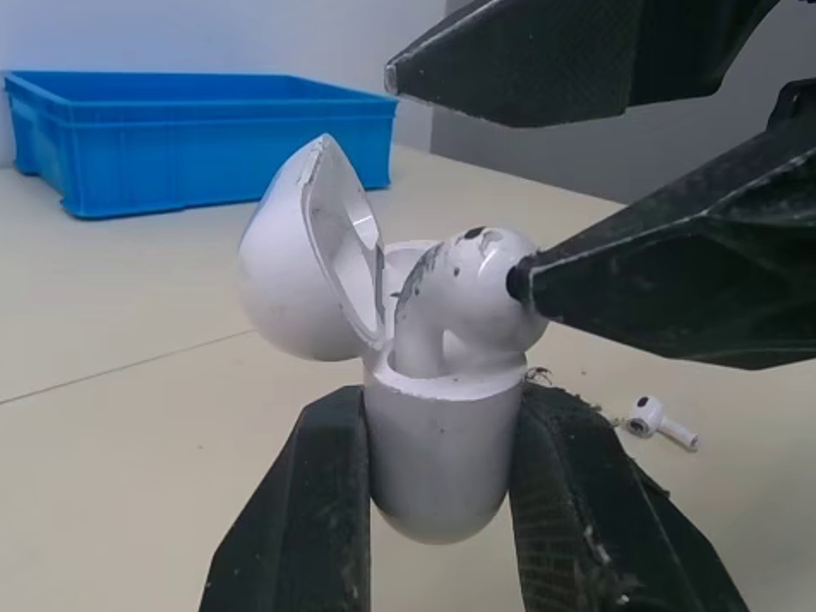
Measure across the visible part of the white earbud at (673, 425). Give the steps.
Physical size ≈ 2.7 cm
Edge pixels: (632, 412), (697, 433)
Size in pixels = √((697 − 632)² + (433 − 412)²) = 68 px
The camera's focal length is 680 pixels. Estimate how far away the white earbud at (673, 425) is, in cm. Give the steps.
Distance from the camera = focal length × physical size / size in pixels = 680 × 2.7 / 68 = 27.0 cm
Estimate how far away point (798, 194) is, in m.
0.064
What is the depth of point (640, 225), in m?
0.068
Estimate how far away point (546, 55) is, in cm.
11.4
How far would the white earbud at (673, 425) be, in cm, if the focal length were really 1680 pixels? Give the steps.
Distance from the camera = focal length × physical size / size in pixels = 1680 × 2.7 / 68 = 66.7 cm
